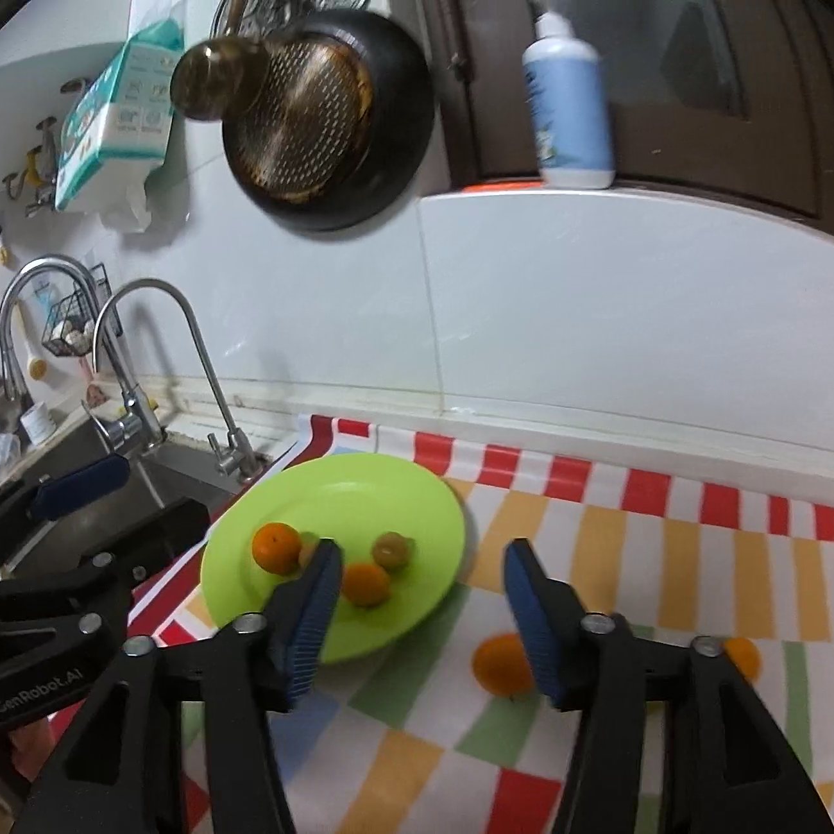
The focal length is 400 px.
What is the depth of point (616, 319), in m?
0.272
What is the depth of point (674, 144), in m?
0.212
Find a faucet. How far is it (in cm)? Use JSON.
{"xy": [240, 455], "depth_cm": 42.0}
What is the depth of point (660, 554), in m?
0.259
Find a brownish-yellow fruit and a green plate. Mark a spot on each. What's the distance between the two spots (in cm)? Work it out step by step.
Brownish-yellow fruit: at (390, 548), depth ~ 27.3 cm
Green plate: at (358, 496), depth ~ 35.6 cm
Difference in the image plane ~ 4.4 cm
Depth difference = 35.6 - 27.3 = 8.3 cm
Distance = sqrt(difference in the image plane**2 + depth difference**2) = sqrt(4.4**2 + 8.3**2) = 9.4 cm
